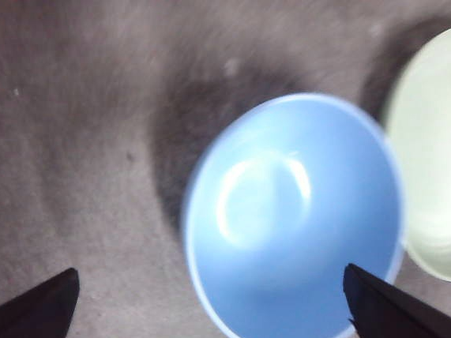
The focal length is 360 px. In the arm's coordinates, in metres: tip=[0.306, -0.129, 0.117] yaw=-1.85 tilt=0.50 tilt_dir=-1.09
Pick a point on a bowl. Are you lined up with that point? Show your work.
Bowl: at (294, 197)
Spot straight below the gripper: (154, 237)
Error right in the image ≈ 0.092 m
Error up in the image ≈ 0.022 m
Image right, in the arm's axes = (cos(yaw), sin(yaw)) = (cos(-1.85), sin(-1.85)) = (-0.276, -0.961)
Image up, in the arm's axes = (-sin(yaw), cos(yaw)) = (0.961, -0.276)
Move = error right × image right + error up × image up = 0.092 × (-0.276, -0.961) + 0.022 × (0.961, -0.276) = (-0.004, -0.094) m
Target = tip + move = (0.306, -0.129) + (-0.004, -0.094) = (0.302, -0.223) m
Distance to move = √((-0.004)² + (-0.094)²) = 0.094 m
Lined up (within 0.02 m)? 0.094 ≥ 0.02, so no
